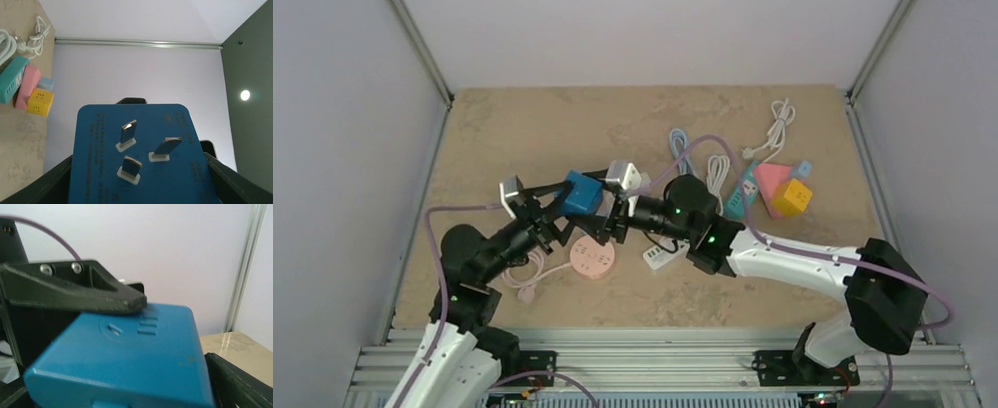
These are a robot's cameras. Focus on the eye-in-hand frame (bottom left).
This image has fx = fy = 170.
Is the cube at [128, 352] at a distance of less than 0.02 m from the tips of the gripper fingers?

no

